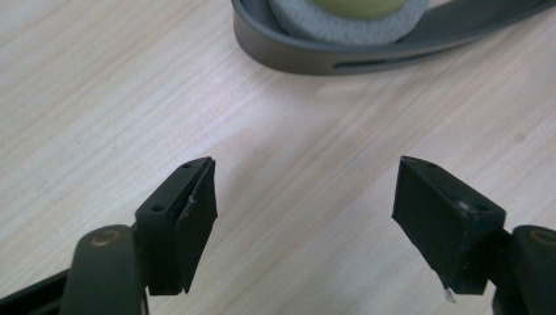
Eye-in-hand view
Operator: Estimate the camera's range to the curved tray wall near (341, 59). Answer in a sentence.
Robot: Seen from the camera, the curved tray wall near (341, 59) lies at a depth of 12.4 centimetres.
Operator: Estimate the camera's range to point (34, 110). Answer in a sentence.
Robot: Seen from the camera, point (34, 110) lies at a depth of 14.1 centimetres.
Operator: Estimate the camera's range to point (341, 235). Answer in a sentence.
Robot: Seen from the camera, point (341, 235) lies at a depth of 15.8 centimetres.
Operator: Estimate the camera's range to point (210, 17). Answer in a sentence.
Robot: Seen from the camera, point (210, 17) lies at a depth of 14.7 centimetres.
